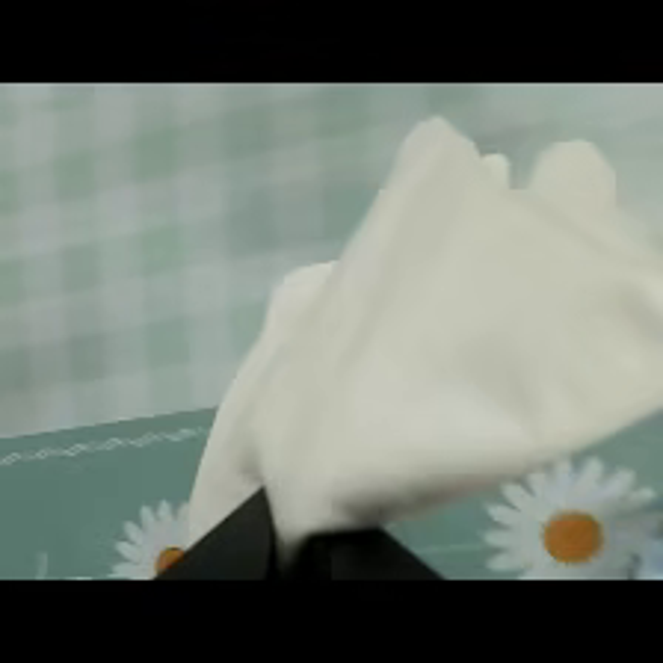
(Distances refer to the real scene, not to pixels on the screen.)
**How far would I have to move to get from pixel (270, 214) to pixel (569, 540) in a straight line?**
Approximately 12.9 in.

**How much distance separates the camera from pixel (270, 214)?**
Pixel (270, 214) sits about 21.4 in away.

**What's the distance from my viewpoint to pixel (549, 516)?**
Its depth is about 18.7 in.

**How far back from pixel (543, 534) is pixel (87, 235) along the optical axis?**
4.8 in, approximately.

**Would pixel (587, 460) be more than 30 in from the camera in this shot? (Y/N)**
N

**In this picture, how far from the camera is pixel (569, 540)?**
That's 18.6 in.

